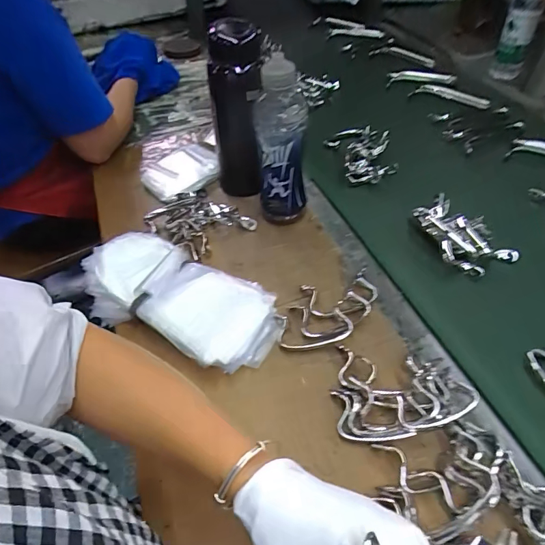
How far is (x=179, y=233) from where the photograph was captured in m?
0.617

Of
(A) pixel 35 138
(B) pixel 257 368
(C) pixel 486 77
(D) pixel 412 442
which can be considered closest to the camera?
(D) pixel 412 442

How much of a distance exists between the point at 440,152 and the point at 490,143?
100mm

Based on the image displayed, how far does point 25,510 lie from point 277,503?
145 millimetres

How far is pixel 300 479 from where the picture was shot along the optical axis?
285 mm

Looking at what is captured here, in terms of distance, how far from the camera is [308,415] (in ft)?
1.417

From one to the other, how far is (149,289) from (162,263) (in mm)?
43

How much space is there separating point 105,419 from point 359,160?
1.811 feet

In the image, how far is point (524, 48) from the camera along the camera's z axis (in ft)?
3.023

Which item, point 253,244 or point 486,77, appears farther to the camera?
point 486,77

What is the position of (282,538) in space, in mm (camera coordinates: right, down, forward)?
(6, 161, 252)

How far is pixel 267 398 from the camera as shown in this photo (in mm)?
449

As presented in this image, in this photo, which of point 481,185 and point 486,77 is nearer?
point 481,185

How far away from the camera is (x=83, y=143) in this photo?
0.722 metres

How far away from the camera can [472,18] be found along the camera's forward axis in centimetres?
111.9

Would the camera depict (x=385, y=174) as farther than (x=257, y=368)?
Yes

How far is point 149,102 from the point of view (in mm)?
925

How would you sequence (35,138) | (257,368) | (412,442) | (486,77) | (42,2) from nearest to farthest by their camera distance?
(412,442) < (257,368) < (42,2) < (35,138) < (486,77)

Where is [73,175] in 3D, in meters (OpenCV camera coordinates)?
(-0.366, -0.179, 0.766)

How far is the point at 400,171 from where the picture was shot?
68.8cm

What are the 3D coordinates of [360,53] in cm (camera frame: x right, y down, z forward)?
(22.7, -56.5, 107.6)

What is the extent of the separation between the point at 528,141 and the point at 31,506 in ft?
2.827

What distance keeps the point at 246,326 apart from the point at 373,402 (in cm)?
15.6
